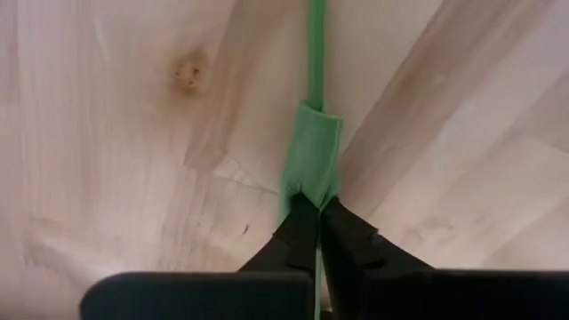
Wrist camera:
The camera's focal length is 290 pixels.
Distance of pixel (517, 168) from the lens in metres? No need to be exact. 0.10m
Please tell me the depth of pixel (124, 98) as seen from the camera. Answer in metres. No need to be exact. 0.08m
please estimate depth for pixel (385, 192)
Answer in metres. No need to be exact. 0.10m
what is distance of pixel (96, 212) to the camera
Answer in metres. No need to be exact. 0.10m
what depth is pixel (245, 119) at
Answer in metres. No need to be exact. 0.08m
